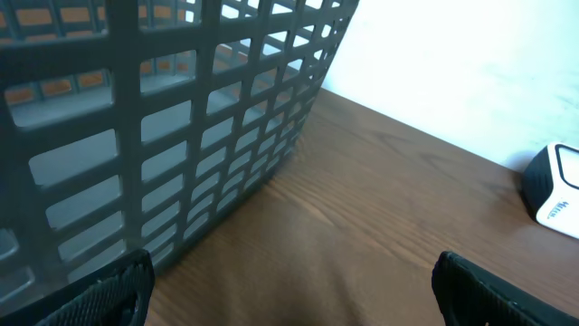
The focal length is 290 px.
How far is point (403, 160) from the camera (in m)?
0.470
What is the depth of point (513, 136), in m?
0.518
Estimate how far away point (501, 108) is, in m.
0.503
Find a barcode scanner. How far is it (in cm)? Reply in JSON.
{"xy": [554, 188], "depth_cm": 40.3}
